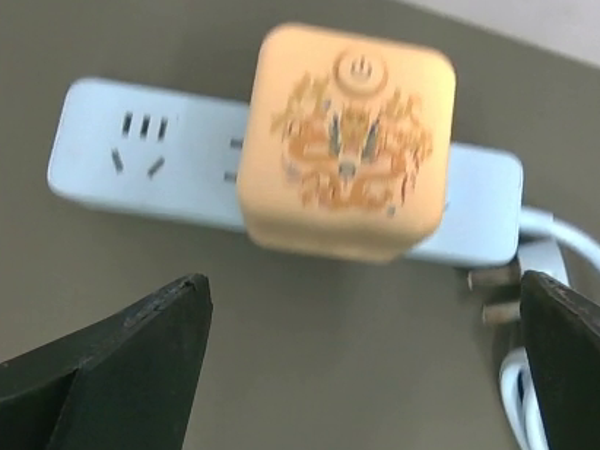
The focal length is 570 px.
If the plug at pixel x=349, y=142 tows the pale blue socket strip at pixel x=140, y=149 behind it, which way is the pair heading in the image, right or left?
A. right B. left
A.
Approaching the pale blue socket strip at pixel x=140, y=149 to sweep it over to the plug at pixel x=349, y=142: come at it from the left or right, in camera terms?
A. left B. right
A.
